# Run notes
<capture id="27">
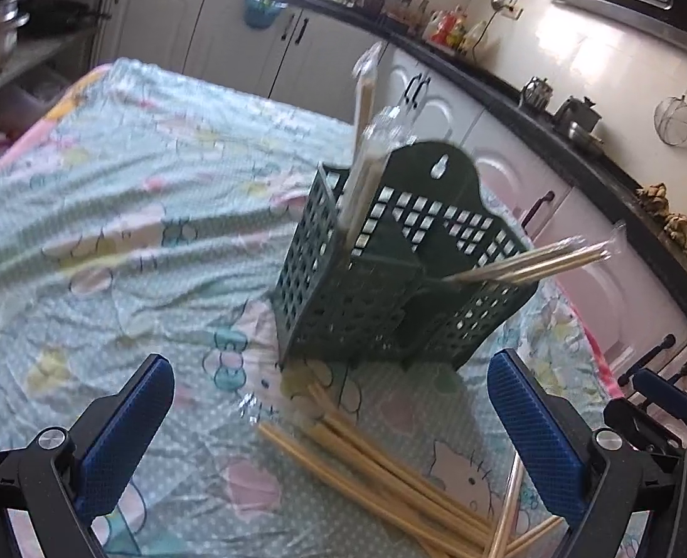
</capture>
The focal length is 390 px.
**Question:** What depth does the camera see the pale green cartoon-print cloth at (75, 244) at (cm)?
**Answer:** 24.6 cm

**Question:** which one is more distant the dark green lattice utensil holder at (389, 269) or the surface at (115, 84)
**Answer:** the surface at (115, 84)

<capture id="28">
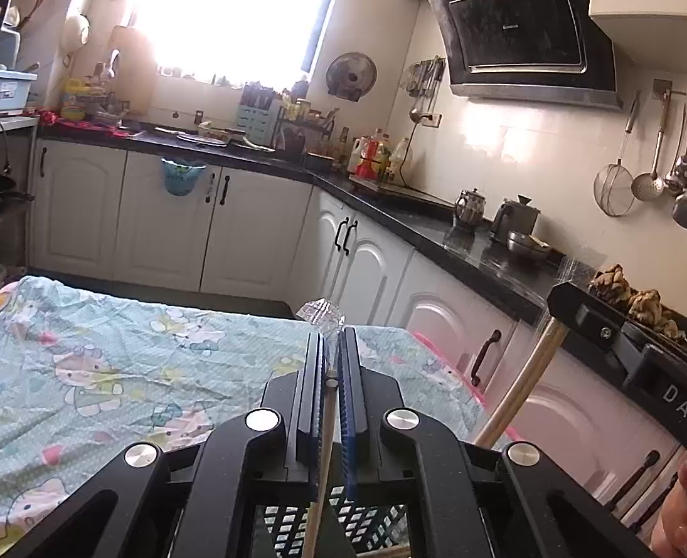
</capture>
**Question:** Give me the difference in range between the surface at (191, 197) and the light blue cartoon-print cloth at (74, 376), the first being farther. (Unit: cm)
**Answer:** 110.6 cm

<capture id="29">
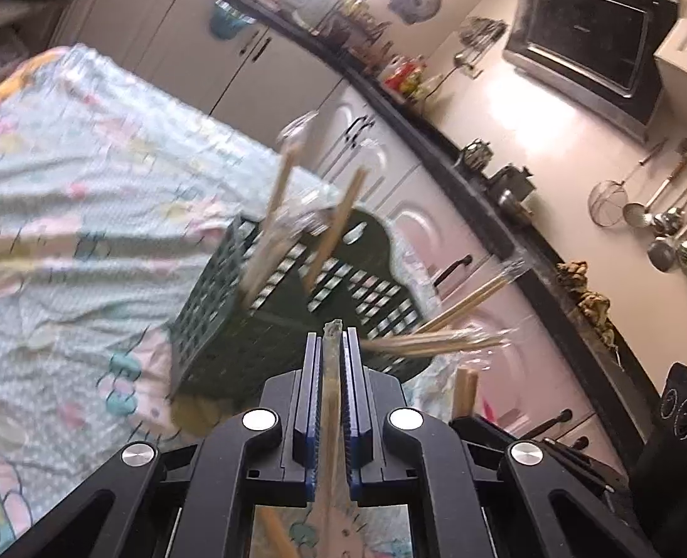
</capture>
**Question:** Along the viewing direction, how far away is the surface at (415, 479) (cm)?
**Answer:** 6.9 cm

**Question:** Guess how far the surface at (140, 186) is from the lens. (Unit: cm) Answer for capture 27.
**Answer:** 32.3 cm

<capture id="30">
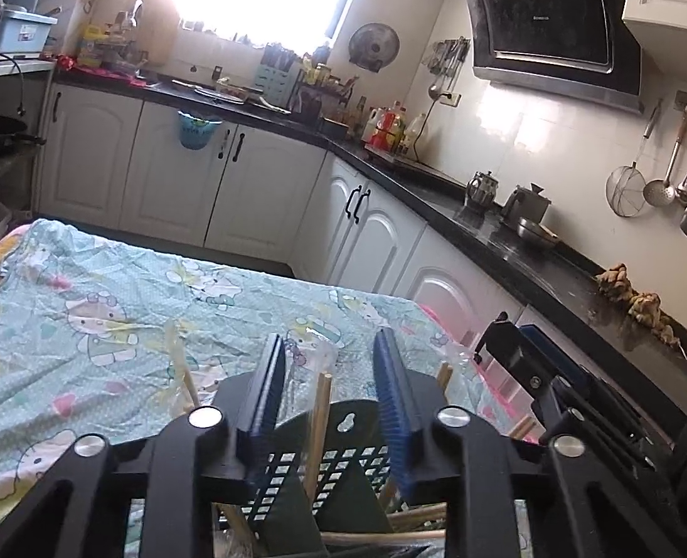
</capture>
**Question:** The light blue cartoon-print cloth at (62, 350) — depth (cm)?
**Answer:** 32.8 cm

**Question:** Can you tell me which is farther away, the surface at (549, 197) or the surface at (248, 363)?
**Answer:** the surface at (549, 197)

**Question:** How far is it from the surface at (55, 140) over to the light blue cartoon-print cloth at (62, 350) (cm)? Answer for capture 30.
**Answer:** 135.9 cm

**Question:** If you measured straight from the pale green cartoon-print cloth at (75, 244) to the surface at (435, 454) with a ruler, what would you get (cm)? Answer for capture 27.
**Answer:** 31.4 cm

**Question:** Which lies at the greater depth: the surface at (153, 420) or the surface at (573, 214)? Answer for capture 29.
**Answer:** the surface at (573, 214)

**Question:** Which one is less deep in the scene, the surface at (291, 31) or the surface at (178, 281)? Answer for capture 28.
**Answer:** the surface at (178, 281)

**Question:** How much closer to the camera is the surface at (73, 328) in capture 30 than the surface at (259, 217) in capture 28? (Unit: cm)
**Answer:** 127.4 cm

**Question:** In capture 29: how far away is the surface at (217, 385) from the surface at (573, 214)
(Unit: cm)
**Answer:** 129.4 cm

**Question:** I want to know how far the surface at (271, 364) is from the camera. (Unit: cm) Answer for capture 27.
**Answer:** 26.1 cm

